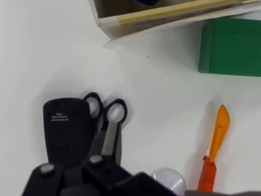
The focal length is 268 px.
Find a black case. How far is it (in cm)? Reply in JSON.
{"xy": [66, 127], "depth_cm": 26.5}
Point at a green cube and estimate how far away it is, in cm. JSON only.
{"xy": [239, 48], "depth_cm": 23.7}
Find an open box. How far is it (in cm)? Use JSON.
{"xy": [167, 15], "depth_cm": 19.6}
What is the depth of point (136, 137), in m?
0.297
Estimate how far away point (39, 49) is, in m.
0.287
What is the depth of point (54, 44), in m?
0.287
